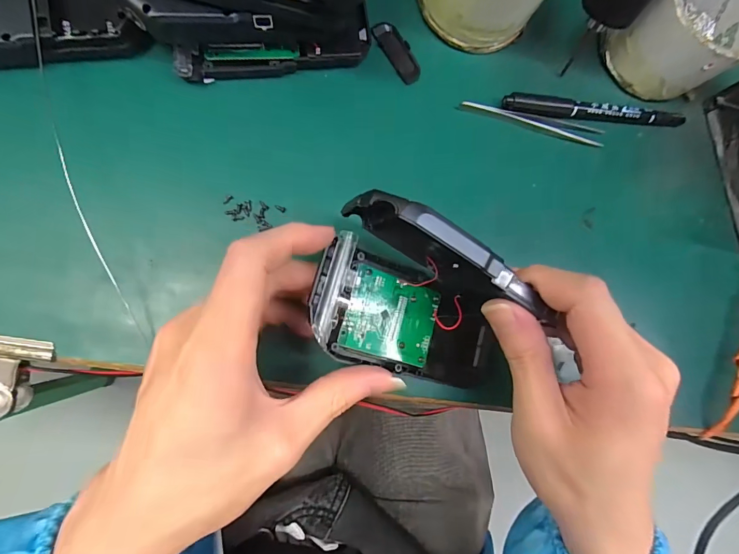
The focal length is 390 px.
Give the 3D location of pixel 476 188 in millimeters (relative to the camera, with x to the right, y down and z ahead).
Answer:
(74, -61, 271)

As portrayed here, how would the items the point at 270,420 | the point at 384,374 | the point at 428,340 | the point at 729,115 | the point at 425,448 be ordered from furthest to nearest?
the point at 425,448, the point at 729,115, the point at 428,340, the point at 384,374, the point at 270,420

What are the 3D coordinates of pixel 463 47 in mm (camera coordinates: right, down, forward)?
(63, -155, 265)

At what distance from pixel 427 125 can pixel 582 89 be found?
0.117 meters

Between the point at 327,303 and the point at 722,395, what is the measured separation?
11.02 inches

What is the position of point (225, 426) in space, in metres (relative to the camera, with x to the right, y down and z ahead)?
(-0.056, 0.059, 0.153)

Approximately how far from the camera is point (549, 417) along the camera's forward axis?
0.181 m

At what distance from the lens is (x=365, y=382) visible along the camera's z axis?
0.191m

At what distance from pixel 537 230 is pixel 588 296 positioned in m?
0.111

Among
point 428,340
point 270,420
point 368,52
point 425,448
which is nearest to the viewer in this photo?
point 270,420

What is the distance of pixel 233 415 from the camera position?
0.505ft

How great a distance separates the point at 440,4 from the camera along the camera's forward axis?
0.815 ft

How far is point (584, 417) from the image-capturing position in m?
0.171

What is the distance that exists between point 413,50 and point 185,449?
0.263 metres

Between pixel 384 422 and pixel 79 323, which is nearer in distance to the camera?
pixel 79 323

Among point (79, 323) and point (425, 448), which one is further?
point (425, 448)

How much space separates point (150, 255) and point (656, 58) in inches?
13.50

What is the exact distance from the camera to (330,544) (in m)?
0.340

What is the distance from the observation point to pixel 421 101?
264mm

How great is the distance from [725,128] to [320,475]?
445mm

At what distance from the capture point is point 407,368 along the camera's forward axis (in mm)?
215

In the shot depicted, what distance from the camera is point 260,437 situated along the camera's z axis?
16.4 centimetres

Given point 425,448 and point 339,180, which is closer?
point 339,180
